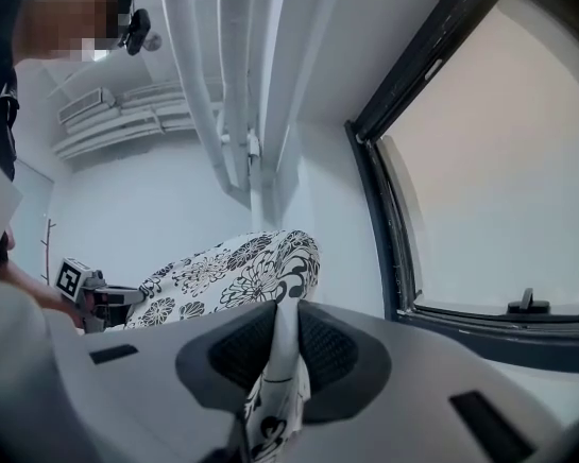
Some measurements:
- Give me the range from the camera to pixel [390, 238]. I need it in cm. Number only.
= 55.8
- Straight-line distance, pixel [244, 227] to pixel [328, 153]? I need it in cm. Number only.
= 110.8
- what depth is pixel [381, 155] at
I need it in cm. Number only.
= 53.5
- Compute the depth of pixel [405, 273] in camera coordinates. I need it in cm. Number only.
= 53.2
- depth of pixel [328, 153]
I need it in cm. Number only.
= 61.2
- How far is pixel [426, 310] from where the picture was taken? I need it in cm. Number only.
= 43.1
- Estimate the camera's range to pixel [415, 97]. I need it in cm. Number only.
= 32.1
- What depth does the camera see pixel [244, 227] at? I need it in cm. Number only.
= 150.2
